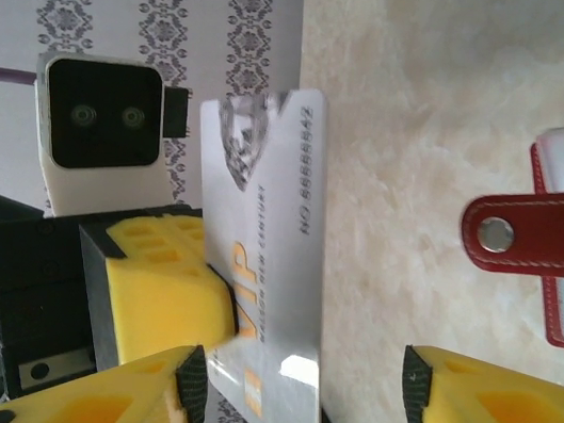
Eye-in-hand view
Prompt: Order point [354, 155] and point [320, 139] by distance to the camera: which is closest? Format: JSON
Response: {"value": "point [320, 139]"}

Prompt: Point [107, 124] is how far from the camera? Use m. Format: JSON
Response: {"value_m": 0.171}

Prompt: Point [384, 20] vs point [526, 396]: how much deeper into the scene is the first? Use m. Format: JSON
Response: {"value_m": 0.316}

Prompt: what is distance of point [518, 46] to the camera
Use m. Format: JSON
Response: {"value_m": 0.232}

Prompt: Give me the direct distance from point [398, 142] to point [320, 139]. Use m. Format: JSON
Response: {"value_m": 0.303}

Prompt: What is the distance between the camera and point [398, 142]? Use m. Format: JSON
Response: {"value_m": 0.361}

